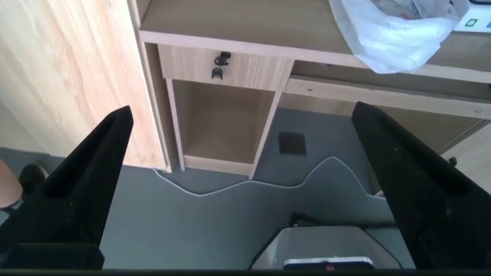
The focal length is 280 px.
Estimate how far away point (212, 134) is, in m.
1.117
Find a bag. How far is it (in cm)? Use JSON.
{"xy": [393, 43], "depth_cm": 49.5}
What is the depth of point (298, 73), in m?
0.651
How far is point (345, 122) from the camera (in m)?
1.326
